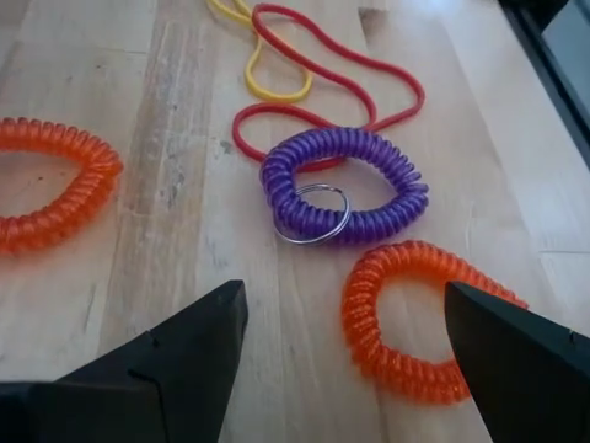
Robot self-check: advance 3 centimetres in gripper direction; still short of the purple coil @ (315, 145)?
Yes.

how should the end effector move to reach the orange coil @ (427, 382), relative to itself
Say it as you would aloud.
Right: two centimetres; down: two centimetres; back: one centimetre.

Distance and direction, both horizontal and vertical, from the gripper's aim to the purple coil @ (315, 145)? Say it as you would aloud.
Left: one centimetre; up: three centimetres.

